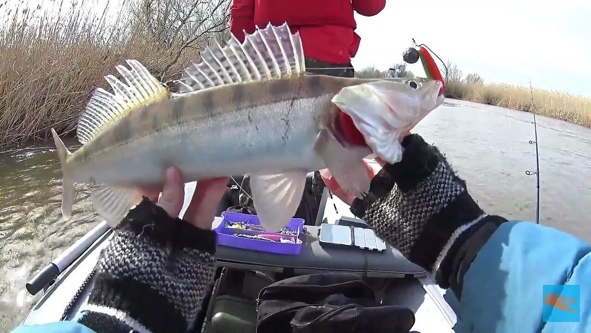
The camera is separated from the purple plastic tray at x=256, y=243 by 1.57 m.
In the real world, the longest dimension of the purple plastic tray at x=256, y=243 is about 0.26 m.
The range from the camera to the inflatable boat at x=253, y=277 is 1.65 m.
